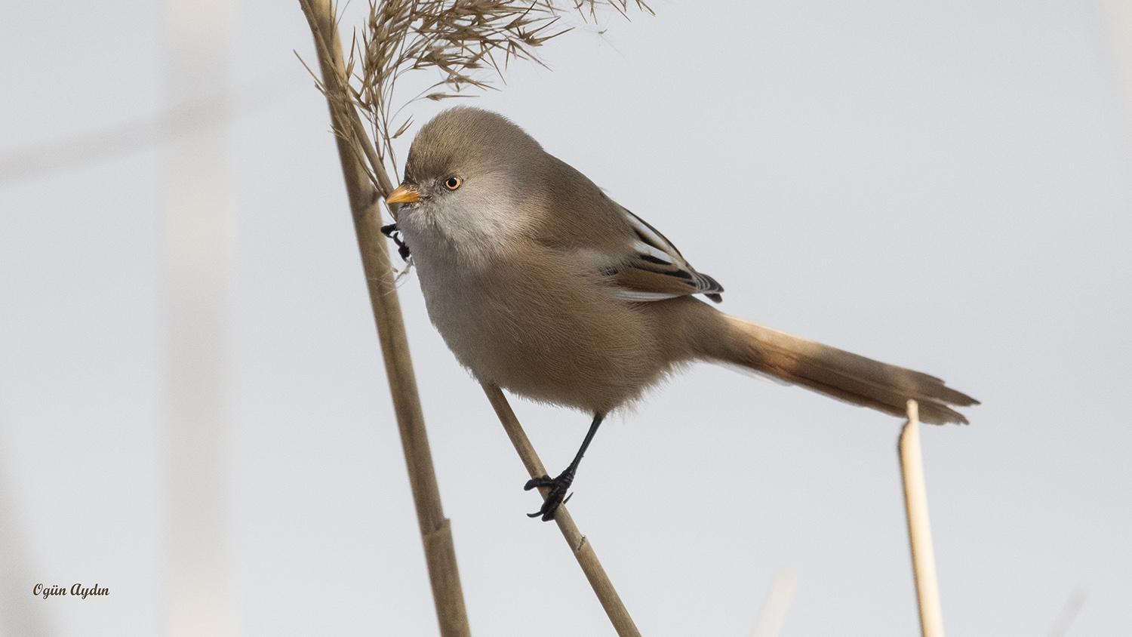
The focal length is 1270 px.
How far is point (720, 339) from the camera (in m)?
0.331
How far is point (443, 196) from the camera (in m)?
0.295
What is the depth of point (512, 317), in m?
0.294
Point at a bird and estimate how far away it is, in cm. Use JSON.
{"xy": [586, 287], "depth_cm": 30.8}
